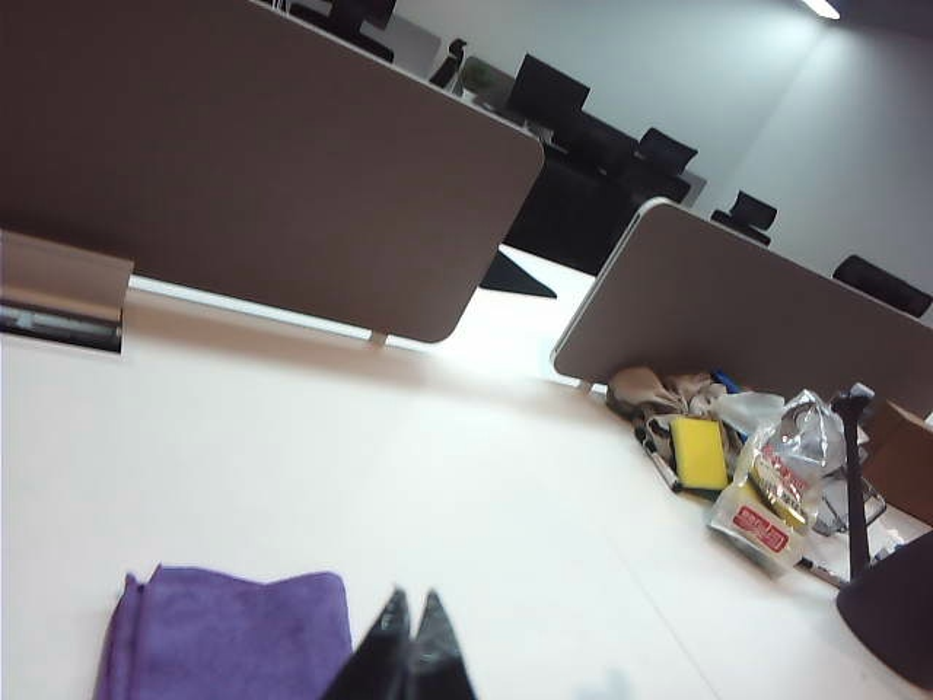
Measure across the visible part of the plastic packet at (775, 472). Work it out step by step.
True span ≈ 13.1 cm
Edges: (739, 455), (821, 495)
Span in pixels = √((821 − 739)² + (495 − 455)²) = 91 px
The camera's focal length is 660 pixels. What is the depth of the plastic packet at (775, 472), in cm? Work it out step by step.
Depth = focal length × true span ÷ span in pixels = 660 × 13.1 ÷ 91 = 95.0 cm
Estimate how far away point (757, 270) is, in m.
1.101
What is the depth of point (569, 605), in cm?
63.4
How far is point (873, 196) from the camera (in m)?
4.600
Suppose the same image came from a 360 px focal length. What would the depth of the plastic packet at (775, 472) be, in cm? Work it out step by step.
Depth = focal length × true span ÷ span in pixels = 360 × 13.1 ÷ 91 = 51.8 cm
